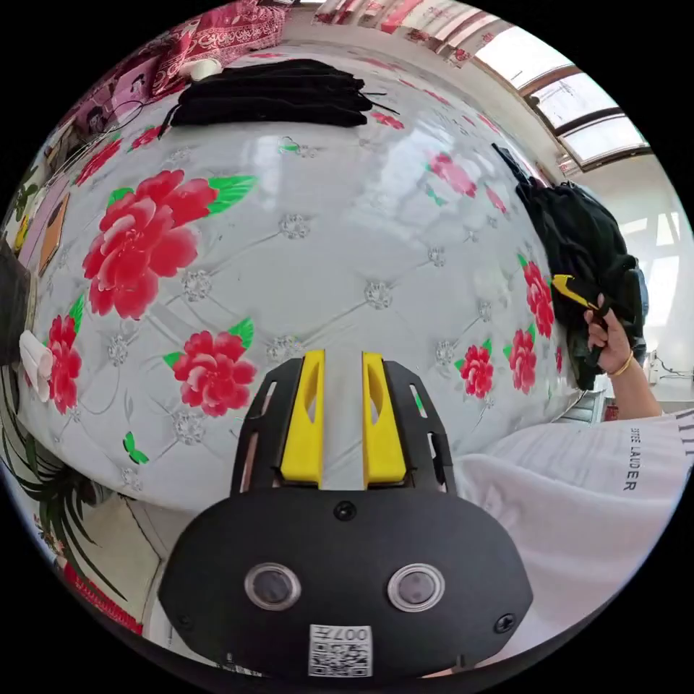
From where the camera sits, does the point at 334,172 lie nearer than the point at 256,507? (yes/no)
no
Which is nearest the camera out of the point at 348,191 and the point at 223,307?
point at 223,307
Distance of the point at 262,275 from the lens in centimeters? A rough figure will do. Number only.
21
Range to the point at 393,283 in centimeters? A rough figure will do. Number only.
26
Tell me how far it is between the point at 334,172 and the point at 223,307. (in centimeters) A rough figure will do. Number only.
26
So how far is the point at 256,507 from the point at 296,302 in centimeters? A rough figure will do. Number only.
20
